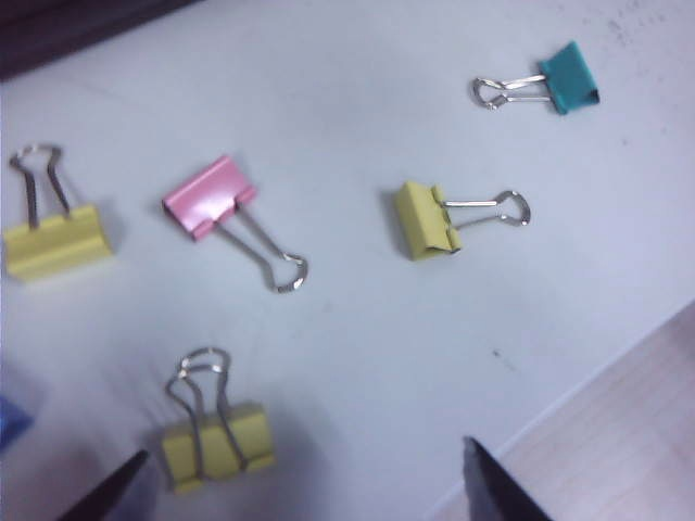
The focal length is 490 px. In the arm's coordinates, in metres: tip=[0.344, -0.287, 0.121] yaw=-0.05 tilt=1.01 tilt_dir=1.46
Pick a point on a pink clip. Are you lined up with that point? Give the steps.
Pink clip: at (211, 195)
Going straight down, the gripper lands at: (304, 479)
Gap right in the image ~ -0.035 m
Gap up in the image ~ 0.078 m
Image right, in the arm's axes = (cos(yaw), sin(yaw)) = (cos(-0.05), sin(-0.05)) = (0.999, -0.050)
Image up, in the arm's axes = (-sin(yaw), cos(yaw)) = (0.050, 0.999)
Move = gap right * image right + gap up * image up = -0.035 * (0.999, -0.050) + 0.078 * (0.050, 0.999) = (-0.031, 0.080) m
Goal = tip + move = (0.344, -0.287) + (-0.031, 0.080) = (0.313, -0.207) m
Length of the move = sqrt((-0.031)**2 + 0.080**2) = 0.086 m
Lined up (within 0.02 m)? 0.086 >= 0.02, so no
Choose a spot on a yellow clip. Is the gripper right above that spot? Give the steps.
Yellow clip: at (51, 244)
Going straight down, the gripper lands at: (304, 479)
Gap right in the image ~ -0.074 m
Gap up in the image ~ 0.056 m
Image right, in the arm's axes = (cos(yaw), sin(yaw)) = (cos(-0.05), sin(-0.05)) = (0.999, -0.050)
Image up, in the arm's axes = (-sin(yaw), cos(yaw)) = (0.050, 0.999)
Move = gap right * image right + gap up * image up = -0.074 * (0.999, -0.050) + 0.056 * (0.050, 0.999) = (-0.071, 0.060) m
Goal = tip + move = (0.344, -0.287) + (-0.071, 0.060) = (0.273, -0.227) m
Length of the move = sqrt((-0.071)**2 + 0.060**2) = 0.093 m
Lined up (within 0.02 m)? 0.093 >= 0.02, so no
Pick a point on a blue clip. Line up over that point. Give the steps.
Blue clip: at (566, 75)
Going straight down, the gripper lands at: (304, 479)
Gap right in the image ~ 0.092 m
Gap up in the image ~ 0.148 m
Image right, in the arm's axes = (cos(yaw), sin(yaw)) = (cos(-0.05), sin(-0.05)) = (0.999, -0.050)
Image up, in the arm's axes = (-sin(yaw), cos(yaw)) = (0.050, 0.999)
Move = gap right * image right + gap up * image up = 0.092 * (0.999, -0.050) + 0.148 * (0.050, 0.999) = (0.099, 0.143) m
Goal = tip + move = (0.344, -0.287) + (0.099, 0.143) = (0.443, -0.144) m
Length of the move = sqrt(0.099**2 + 0.143**2) = 0.174 m
Lined up before moving (within 0.02 m)? 0.174 >= 0.02, so no
